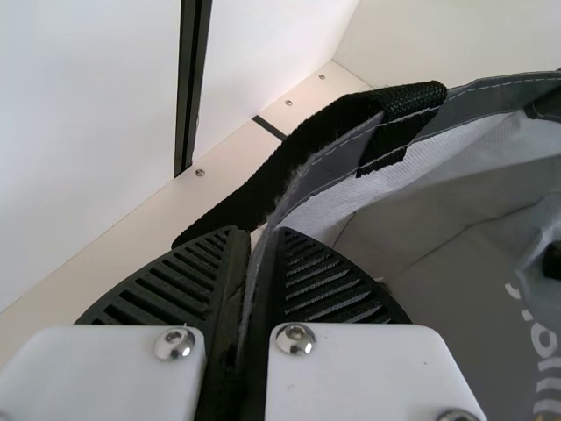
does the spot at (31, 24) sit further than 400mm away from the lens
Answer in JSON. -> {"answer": false}
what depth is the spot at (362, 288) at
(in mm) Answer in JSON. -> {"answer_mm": 92}
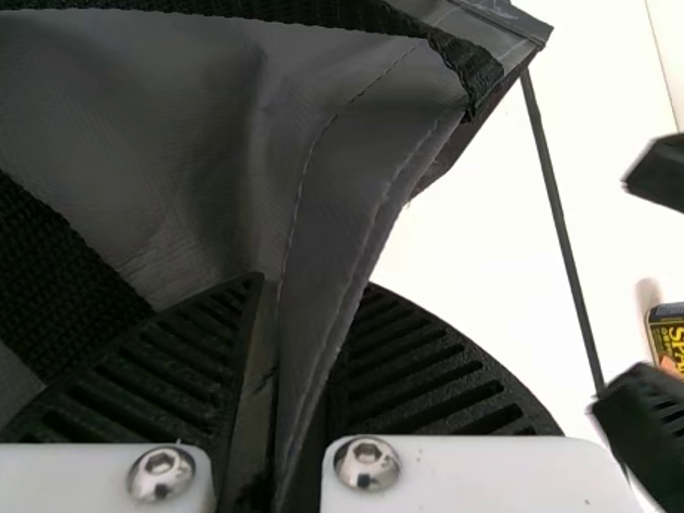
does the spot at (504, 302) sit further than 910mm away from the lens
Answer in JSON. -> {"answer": false}
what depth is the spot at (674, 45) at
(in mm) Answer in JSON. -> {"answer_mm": 731}
